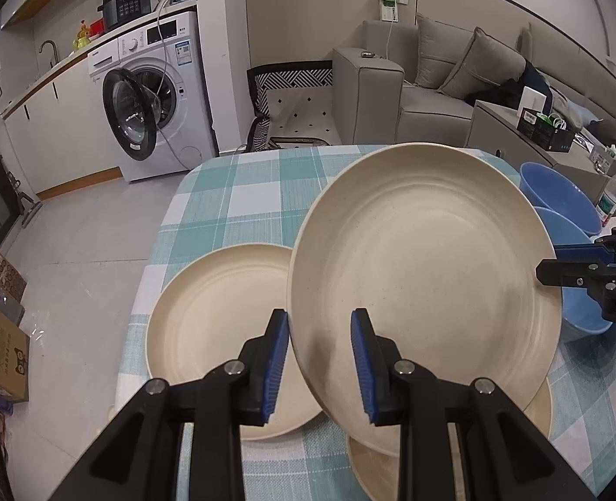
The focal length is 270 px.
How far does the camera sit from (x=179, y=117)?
107.3 centimetres

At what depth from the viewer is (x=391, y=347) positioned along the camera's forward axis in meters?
0.09

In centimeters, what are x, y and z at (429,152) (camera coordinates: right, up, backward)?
(8.2, 6.7, -16.0)

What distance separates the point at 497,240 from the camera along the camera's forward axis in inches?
6.33

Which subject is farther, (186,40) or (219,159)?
(186,40)

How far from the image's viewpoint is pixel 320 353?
13.4 cm

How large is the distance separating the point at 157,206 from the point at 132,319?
1.09m

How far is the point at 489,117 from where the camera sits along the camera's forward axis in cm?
64.9

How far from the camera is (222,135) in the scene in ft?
4.00

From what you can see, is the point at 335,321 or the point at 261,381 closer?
the point at 261,381

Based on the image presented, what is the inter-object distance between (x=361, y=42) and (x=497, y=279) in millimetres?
1732

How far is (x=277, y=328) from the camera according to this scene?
0.345 ft

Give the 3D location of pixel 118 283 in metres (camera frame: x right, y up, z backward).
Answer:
(-0.748, -0.131, -0.860)

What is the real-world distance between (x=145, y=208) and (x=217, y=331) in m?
1.20

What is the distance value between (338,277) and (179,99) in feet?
4.20

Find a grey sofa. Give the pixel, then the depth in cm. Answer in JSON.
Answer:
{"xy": [433, 84], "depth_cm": 117.3}

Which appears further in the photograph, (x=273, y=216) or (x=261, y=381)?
(x=273, y=216)

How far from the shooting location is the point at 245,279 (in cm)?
28.6

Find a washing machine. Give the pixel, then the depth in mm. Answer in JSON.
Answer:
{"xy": [149, 101], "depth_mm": 818}
